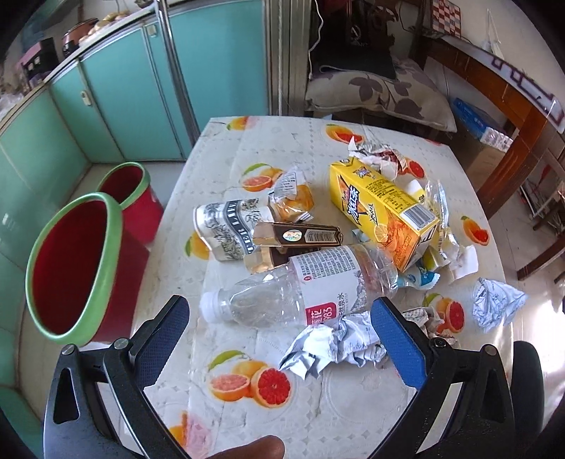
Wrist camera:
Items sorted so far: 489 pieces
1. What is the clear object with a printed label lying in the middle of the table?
A plastic bottle
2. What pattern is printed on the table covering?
Cut citrus fruit with green leaves
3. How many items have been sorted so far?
489 pieces
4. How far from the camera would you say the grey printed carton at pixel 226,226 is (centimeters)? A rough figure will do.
around 22 centimetres
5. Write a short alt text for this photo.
A robot gripper reaches over a table scattered with empty packaging and crumpled wrappers.
